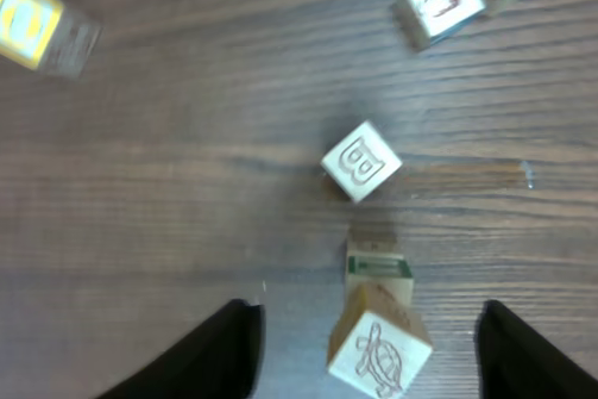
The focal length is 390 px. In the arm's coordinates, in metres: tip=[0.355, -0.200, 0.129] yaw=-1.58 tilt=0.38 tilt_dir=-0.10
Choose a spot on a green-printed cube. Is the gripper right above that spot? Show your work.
Green-printed cube: at (378, 266)
Going straight down, the gripper lands at: (346, 224)
Offset right in the image ≈ 0.015 m
Offset up in the image ≈ -0.011 m
Image right, in the arm's axes = (cos(yaw), sin(yaw)) = (cos(-1.58), sin(-1.58)) = (-0.009, -1.000)
Image up, in the arm's axes = (-sin(yaw), cos(yaw)) = (1.000, -0.009)
Move = offset right × image right + offset up × image up = 0.015 × (-0.009, -1.000) + (-0.011) × (1.000, -0.009) = (-0.011, -0.015) m
New position = tip + move = (0.355, -0.200) + (-0.011, -0.015) = (0.344, -0.215) m
Length of the move = √((-0.011)² + (-0.015)²) = 0.019 m
Lined up (within 0.02 m)? 0.019 < 0.02, so yes
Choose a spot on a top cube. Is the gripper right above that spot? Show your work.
Top cube: at (381, 354)
Going straight down, the gripper lands at: (346, 224)
Offset right in the image ≈ 0.012 m
Offset up in the image ≈ -0.033 m
Image right, in the arm's axes = (cos(yaw), sin(yaw)) = (cos(-1.58), sin(-1.58)) = (-0.009, -1.000)
Image up, in the arm's axes = (-sin(yaw), cos(yaw)) = (1.000, -0.009)
Move = offset right × image right + offset up × image up = 0.012 × (-0.009, -1.000) + (-0.033) × (1.000, -0.009) = (-0.033, -0.012) m
New position = tip + move = (0.355, -0.200) + (-0.033, -0.012) = (0.322, -0.212) m
Length of the move = √((-0.033)² + (-0.012)²) = 0.035 m
Lined up (within 0.02 m)? 0.035 ≥ 0.02, so no
